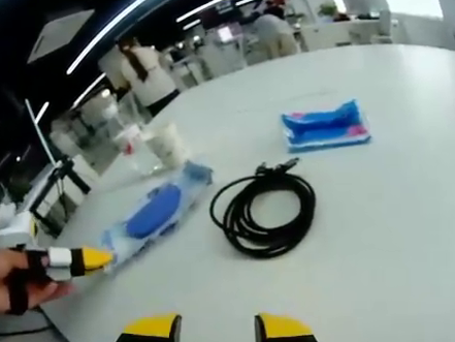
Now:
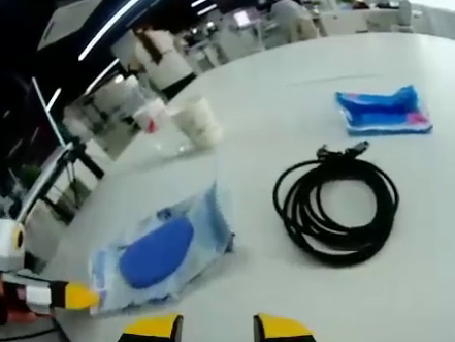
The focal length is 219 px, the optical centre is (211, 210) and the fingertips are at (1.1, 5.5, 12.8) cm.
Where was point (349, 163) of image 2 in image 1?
[279, 177]
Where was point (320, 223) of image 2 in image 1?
[248, 227]
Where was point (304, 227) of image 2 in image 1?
[239, 231]
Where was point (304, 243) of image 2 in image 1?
[237, 243]
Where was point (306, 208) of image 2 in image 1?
[241, 216]
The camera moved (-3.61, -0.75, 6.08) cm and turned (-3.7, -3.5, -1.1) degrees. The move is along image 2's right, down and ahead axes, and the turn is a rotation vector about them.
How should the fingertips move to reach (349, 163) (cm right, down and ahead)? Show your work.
Same point in image 1: (279, 177)
Lens distortion: too large to triangulate
Depth ≈ 17.6 cm
Right of the camera ≈ 13.2 cm
Down from the camera ≈ -4.5 cm
From the fingertips = (right, down, depth) − fingertips = (13.2, -4.5, 17.6) − (1.1, 5.5, 12.8) = (12.1, -10.0, 4.8) cm
Would closing now pinch that exact spot? no
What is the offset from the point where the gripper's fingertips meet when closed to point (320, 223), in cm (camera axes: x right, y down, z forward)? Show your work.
Same point in image 1: (248, 227)
Lens distortion: too large to triangulate
Depth ≈ 16.2 cm
Right of the camera ≈ 8.9 cm
Down from the camera ≈ 1.1 cm
From the fingertips = (right, down, depth) − fingertips = (8.9, 1.1, 16.2) − (1.1, 5.5, 12.8) = (7.8, -4.4, 3.4) cm
Would closing now pinch that exact spot? no
